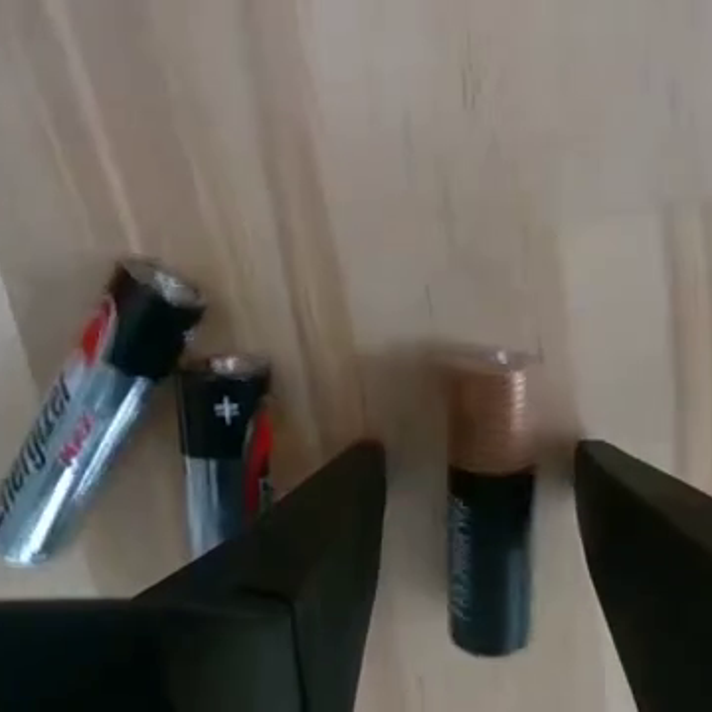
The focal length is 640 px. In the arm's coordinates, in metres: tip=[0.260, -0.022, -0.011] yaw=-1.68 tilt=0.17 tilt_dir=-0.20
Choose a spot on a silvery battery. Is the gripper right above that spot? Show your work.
Silvery battery: at (149, 313)
Where the gripper would land: (490, 466)
Offset right in the picture ≈ -0.050 m
Offset up in the picture ≈ 0.028 m
Picture right, in the arm's axes = (cos(yaw), sin(yaw)) = (cos(-1.68), sin(-1.68)) = (-0.109, -0.994)
Picture up, in the arm's axes = (-sin(yaw), cos(yaw)) = (0.994, -0.109)
Move = offset right × picture right + offset up × picture up = -0.050 × (-0.109, -0.994) + 0.028 × (0.994, -0.109) = (0.033, 0.047) m
Goal = tip + move = (0.260, -0.022) + (0.033, 0.047) = (0.293, 0.025) m
Length of the move = √(0.033² + 0.047²) = 0.057 m
Lined up (within 0.02 m)? 0.057 ≥ 0.02, so no
